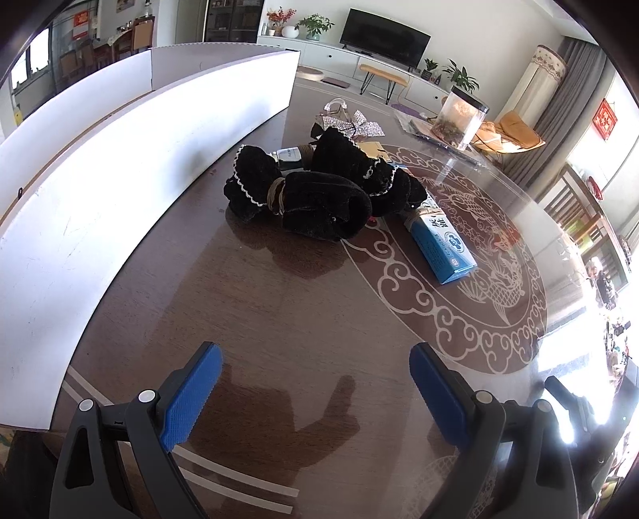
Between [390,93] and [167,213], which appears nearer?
[167,213]

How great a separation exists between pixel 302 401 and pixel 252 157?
0.168 meters

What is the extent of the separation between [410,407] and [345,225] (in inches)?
5.50

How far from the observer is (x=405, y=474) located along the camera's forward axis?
0.117 metres

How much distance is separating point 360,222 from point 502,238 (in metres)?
0.264

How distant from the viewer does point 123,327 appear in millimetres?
127

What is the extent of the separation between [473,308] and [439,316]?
5.1 centimetres

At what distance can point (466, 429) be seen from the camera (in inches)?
2.18

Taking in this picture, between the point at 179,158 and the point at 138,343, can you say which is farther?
the point at 179,158

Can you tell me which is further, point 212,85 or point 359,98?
point 359,98

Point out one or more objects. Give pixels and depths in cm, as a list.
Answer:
- blue carton (441, 250): 18.9 cm
- glossy round table (280, 319): 15.7 cm

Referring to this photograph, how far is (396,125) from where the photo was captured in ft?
1.233

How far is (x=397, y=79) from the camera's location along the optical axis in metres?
1.733

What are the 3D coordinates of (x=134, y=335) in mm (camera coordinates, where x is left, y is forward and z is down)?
(117, 127, 39)

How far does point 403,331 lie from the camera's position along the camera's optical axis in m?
0.172

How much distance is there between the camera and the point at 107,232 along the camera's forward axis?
11.8cm

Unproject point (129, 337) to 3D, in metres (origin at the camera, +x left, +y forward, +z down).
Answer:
(0.121, 0.125, 0.040)

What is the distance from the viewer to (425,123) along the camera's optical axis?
0.411 meters
